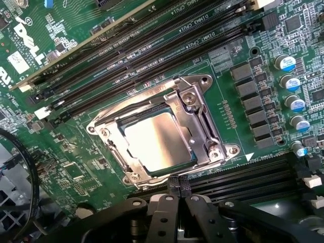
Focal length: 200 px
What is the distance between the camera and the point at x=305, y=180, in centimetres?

Approximately 13.0 centimetres.

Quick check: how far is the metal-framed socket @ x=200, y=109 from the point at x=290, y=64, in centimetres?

Roughly 5.6 centimetres in a straight line.

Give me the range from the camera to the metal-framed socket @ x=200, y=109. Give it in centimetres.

Maybe 13.2 centimetres.

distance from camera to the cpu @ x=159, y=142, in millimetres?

It's 145 millimetres away.

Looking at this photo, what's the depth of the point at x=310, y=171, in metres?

0.143 metres or so.

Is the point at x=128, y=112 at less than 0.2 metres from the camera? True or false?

true

